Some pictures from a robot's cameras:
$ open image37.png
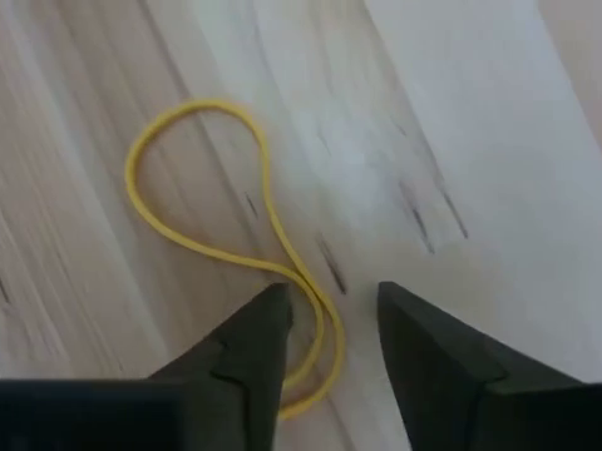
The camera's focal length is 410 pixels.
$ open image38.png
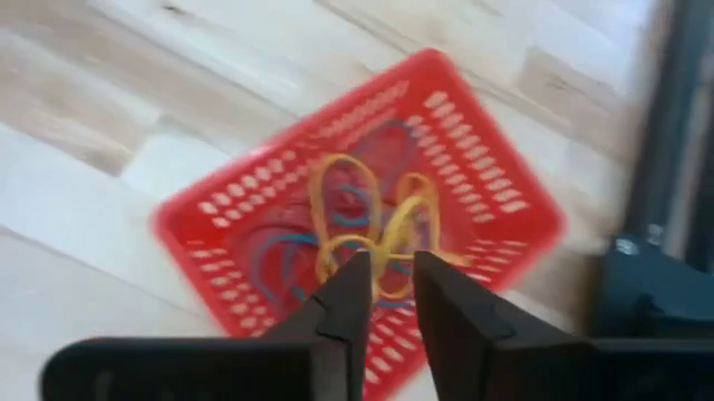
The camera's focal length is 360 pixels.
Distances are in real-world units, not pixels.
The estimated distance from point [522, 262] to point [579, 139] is 5.6 in.
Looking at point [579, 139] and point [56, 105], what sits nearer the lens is point [56, 105].
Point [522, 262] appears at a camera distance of 6.8 in.
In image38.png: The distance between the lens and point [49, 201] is 7.1 in.
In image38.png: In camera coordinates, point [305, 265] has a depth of 7.9 in.
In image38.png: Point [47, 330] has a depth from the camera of 6.7 in.
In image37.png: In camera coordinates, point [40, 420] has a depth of 1.4 in.
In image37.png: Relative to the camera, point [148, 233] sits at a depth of 3.5 in.
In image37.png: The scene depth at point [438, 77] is 3.7 in.
